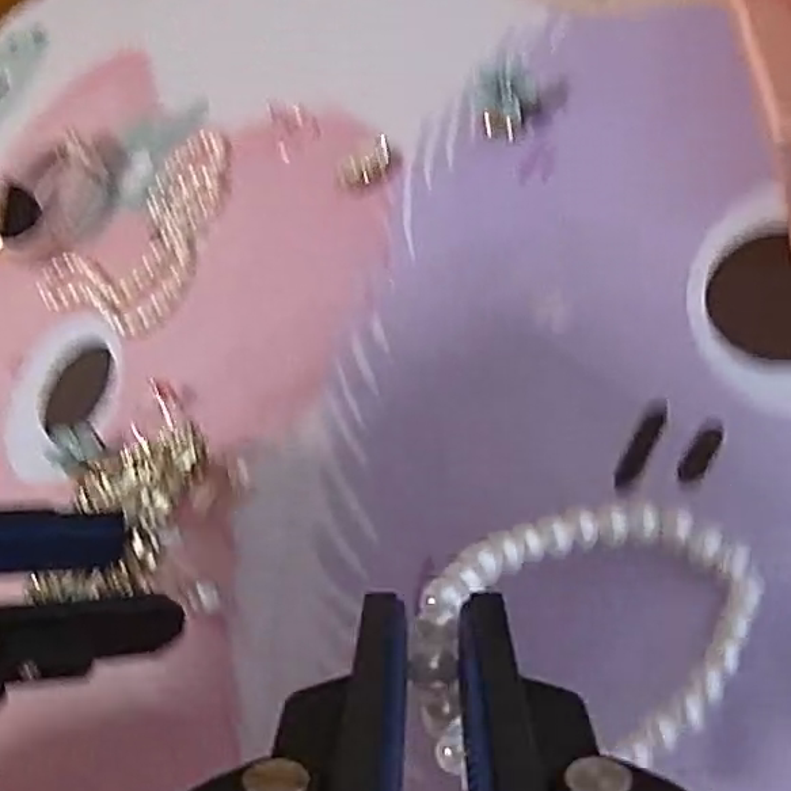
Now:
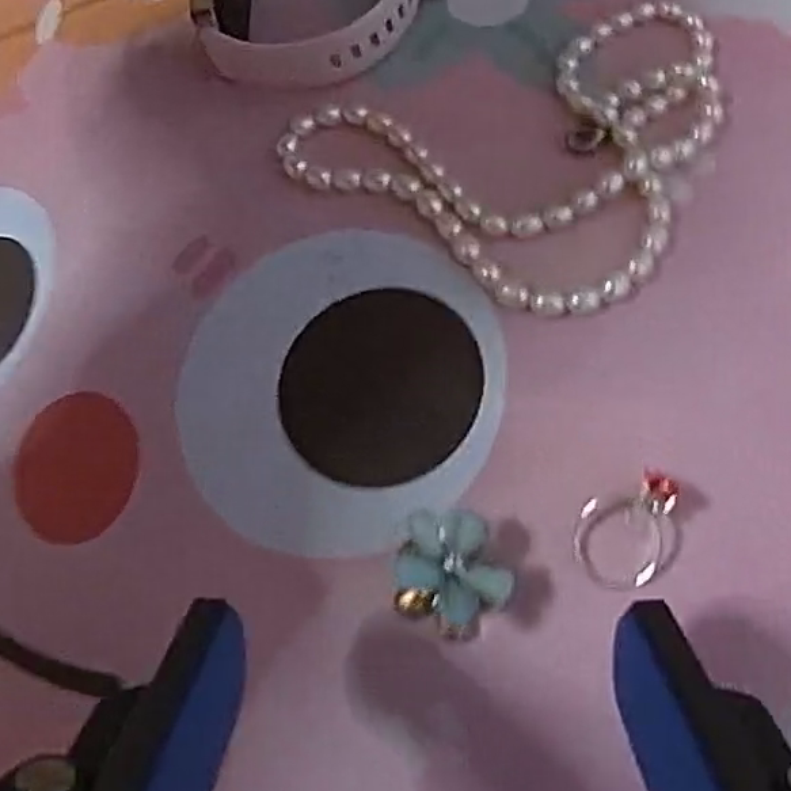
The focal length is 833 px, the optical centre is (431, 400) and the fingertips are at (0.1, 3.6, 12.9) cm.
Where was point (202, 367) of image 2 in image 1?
[15, 413]
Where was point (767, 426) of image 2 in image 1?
[227, 347]
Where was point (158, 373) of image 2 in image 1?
out of view
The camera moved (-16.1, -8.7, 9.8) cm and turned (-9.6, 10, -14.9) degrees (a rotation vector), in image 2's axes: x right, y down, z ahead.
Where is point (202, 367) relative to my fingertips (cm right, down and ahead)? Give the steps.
In image 1: (15, 413)
Lens distortion: too large to triangulate
Estimated depth ~ 17.0 cm
Right of the camera = (x - centre x) * depth / focal length = (202 - 431) * 17.0 / 833 = -4.7 cm
Down from the camera = (y - centre y) * depth / focal length = (367 - 400) * 17.0 / 833 = -0.7 cm
Offset = (right, down, depth) - fingertips = (-4.7, -0.7, 17.0) - (0.1, 3.6, 12.9) = (-4.8, -4.3, 4.1) cm
Between the fingers? no
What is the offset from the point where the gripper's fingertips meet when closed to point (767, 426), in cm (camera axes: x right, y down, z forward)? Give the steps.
In image 1: (227, 347)
Lens distortion: significant, but it mostly cancels in the depth
Without the rotation = (227, 347) rotated by (9.6, -10, 14.9) degrees = (98, 121)
Shift in x = 98 - 767 = -669 px
Pixels from centre = 98 - 431 = -333 px
Depth = (focal length * move right - pixels from centre * move ahead) / shift = (833 * (-16.1) - (-333) * 9.8) / (-669) = (-13411.3 - (-3263.4)) / (-669) = -10147.9 / (-669) = 15.2 cm
Right of the camera ~ 6.5 cm
Down from the camera ~ 0.5 cm
Offset = (right, down, depth) - fingertips = (6.5, 0.5, 15.2) - (0.1, 3.6, 12.9) = (6.4, -3.1, 2.3) cm
Between the fingers? no
